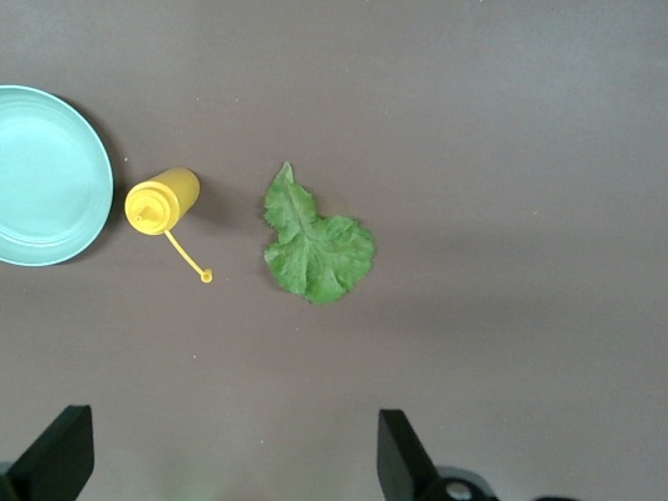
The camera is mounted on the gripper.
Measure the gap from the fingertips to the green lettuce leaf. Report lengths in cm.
41 centimeters
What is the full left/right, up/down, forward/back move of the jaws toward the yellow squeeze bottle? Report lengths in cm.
left 8 centimeters, then up 6 centimeters, then forward 25 centimeters
